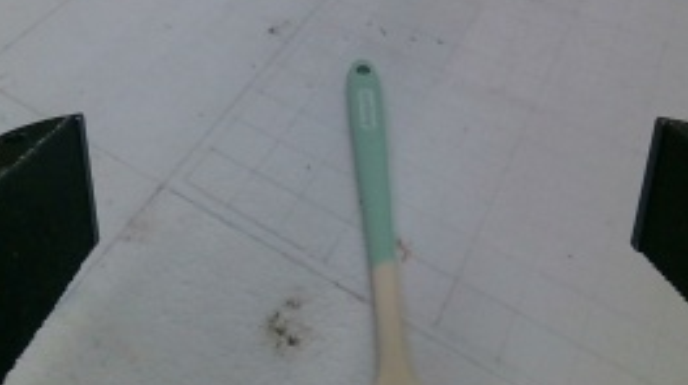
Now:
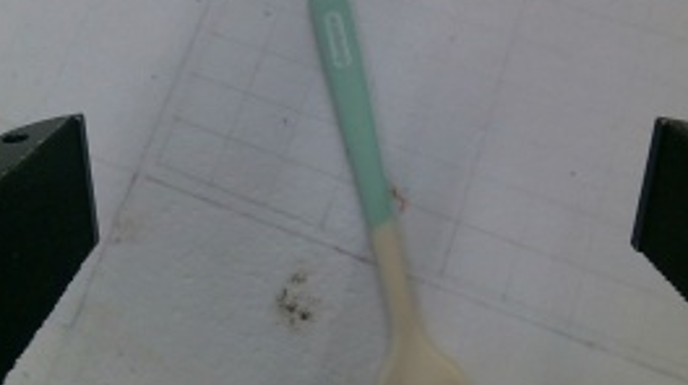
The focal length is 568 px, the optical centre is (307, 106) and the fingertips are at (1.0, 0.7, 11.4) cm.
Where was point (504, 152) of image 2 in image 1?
[505, 226]
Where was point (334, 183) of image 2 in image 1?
[344, 225]
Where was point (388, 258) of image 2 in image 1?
[385, 297]
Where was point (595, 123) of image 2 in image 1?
[591, 217]
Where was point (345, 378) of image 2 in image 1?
out of view
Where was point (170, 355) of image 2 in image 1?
[146, 355]
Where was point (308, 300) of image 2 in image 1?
[299, 327]
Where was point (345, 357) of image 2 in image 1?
out of view
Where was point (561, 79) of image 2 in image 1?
[561, 176]
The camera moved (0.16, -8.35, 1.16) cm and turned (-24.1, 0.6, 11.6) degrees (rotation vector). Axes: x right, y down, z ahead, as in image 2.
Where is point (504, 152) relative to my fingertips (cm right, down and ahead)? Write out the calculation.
In image 1: (505, 226)
Lens distortion: small
Without the rotation = (505, 226) rotated by (24.1, -0.6, -11.6) degrees = (497, -58)
Parallax in y = -58 - 152 = -210 px
Pixels from centre = -58 - 106 = -164 px
Depth = (focal length * move down - pixels from centre * move ahead) / parallax = (568 * (-8.35) - (-164) * 1.16) / (-210) = (-4742.8 - (-190.24)) / (-210) = -4552.56 / (-210) = 21.7 cm
Right of the camera = (x - centre x) * depth / focal length = (504 - 307) * 21.7 / 568 = 7.5 cm
Down from the camera = (y - centre y) * depth / focal length = (152 - 106) * 21.7 / 568 = 1.8 cm
From the fingertips = (right, down, depth) - fingertips = (7.5, 1.8, 21.7) - (1.0, 0.7, 11.4) = (6.5, 1.1, 10.3) cm
Is that point where the fingertips would close? no
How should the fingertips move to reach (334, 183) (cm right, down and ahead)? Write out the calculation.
In image 1: (344, 225)
Lens distortion: small
Without the rotation = (344, 225) rotated by (24.1, -0.6, -11.6) degrees = (337, -25)
Parallax in y = -25 - 183 = -208 px
Pixels from centre = -25 - 106 = -131 px
Depth = (focal length * move down - pixels from centre * move ahead) / parallax = (568 * (-8.35) - (-131) * 1.16) / (-208) = (-4742.8 - (-151.96)) / (-208) = -4590.84 / (-208) = 22.1 cm
Right of the camera = (x - centre x) * depth / focal length = (334 - 307) * 22.1 / 568 = 1.1 cm
Down from the camera = (y - centre y) * depth / focal length = (183 - 106) * 22.1 / 568 = 3.0 cm
From the fingertips = (right, down, depth) - fingertips = (1.1, 3.0, 22.1) - (1.0, 0.7, 11.4) = (0.1, 2.3, 10.7) cm
Is that point where the fingertips would close? no
